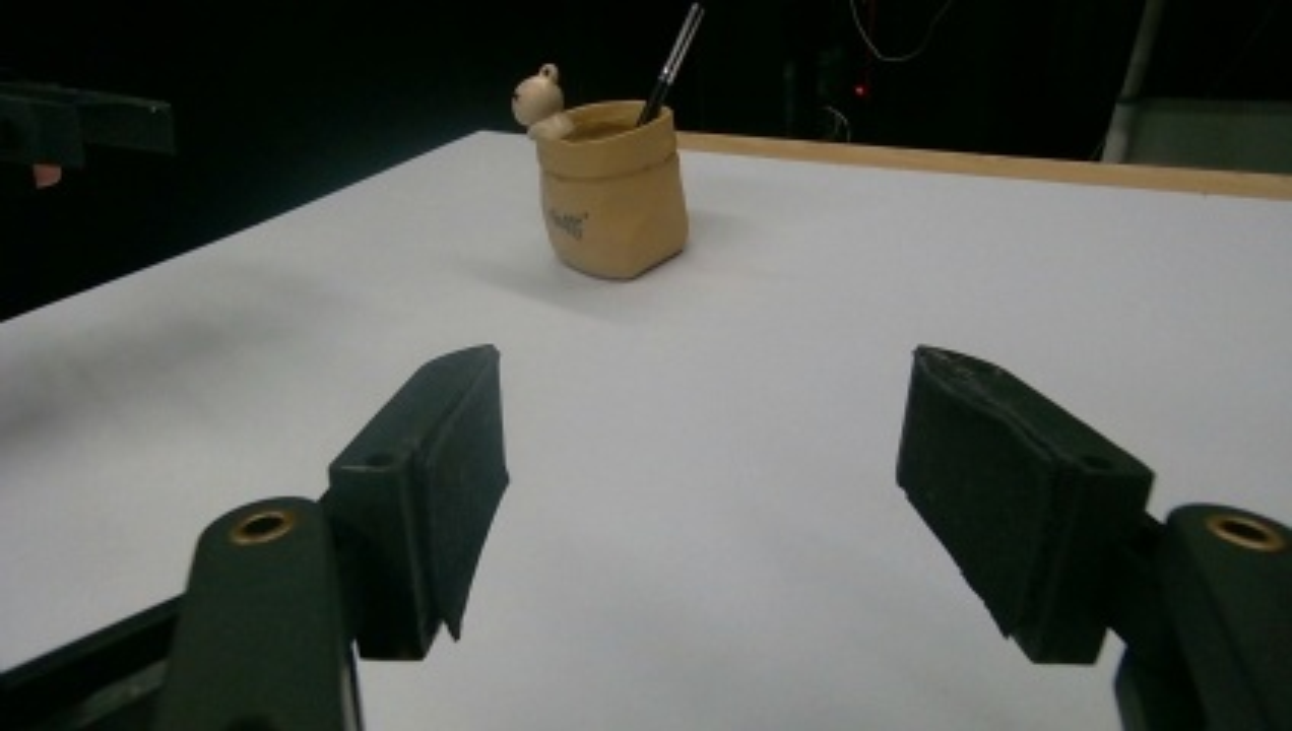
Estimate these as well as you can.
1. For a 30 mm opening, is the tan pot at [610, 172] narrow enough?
no
